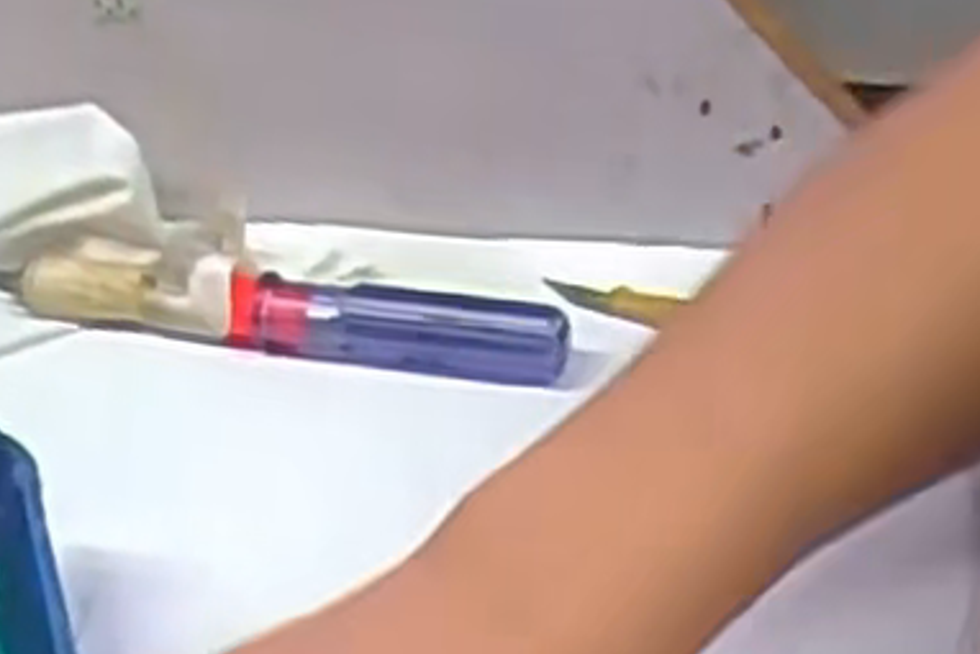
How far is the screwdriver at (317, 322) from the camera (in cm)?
54.9
